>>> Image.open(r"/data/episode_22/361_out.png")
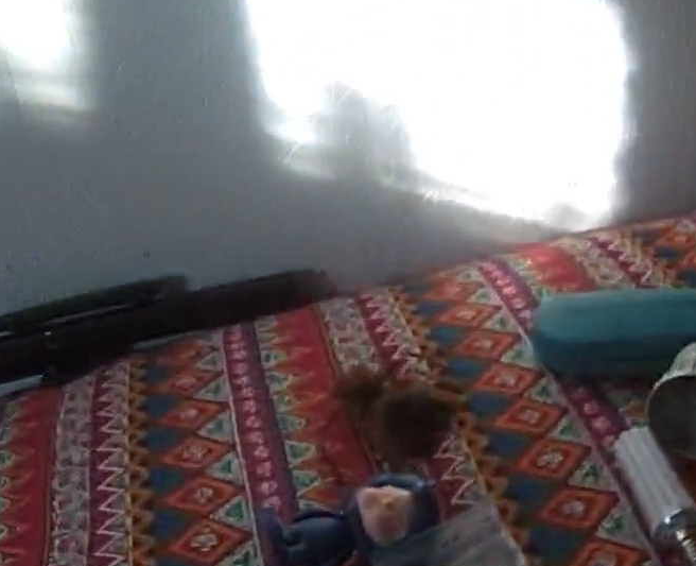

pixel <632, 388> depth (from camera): 46.8 cm
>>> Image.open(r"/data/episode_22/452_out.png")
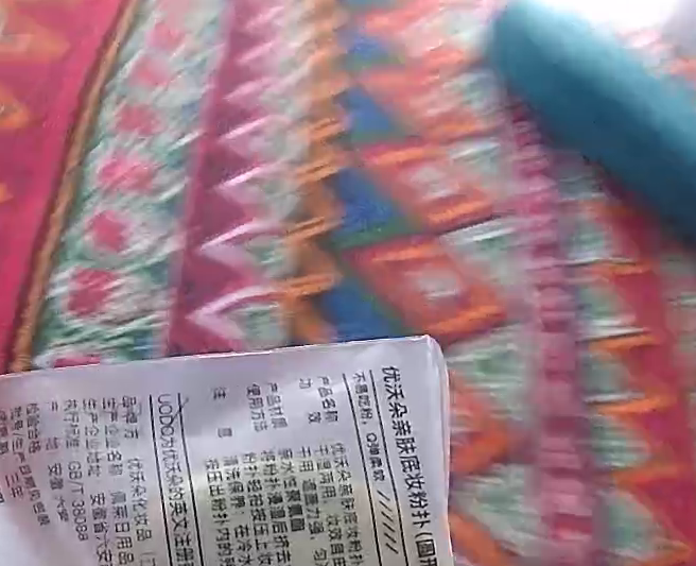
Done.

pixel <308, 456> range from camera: 9.2 cm
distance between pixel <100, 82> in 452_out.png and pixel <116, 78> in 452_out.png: 0.7 cm
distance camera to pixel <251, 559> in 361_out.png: 39.3 cm
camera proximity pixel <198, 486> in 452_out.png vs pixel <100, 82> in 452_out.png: pixel <198, 486> in 452_out.png
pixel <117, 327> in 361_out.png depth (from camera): 63.2 cm
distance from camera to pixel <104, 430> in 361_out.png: 51.5 cm
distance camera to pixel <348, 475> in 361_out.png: 44.3 cm
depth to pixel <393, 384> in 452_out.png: 9.9 cm
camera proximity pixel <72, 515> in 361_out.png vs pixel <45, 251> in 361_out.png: pixel <72, 515> in 361_out.png
